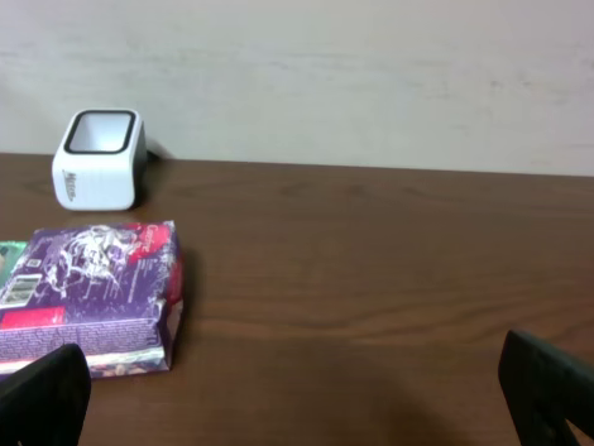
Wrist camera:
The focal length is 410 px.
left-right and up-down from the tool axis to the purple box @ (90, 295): 12.9 cm to the left, 8.2 cm down
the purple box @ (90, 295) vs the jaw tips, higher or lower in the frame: higher
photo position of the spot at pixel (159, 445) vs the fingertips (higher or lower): lower
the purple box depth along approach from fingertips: 15.3 cm
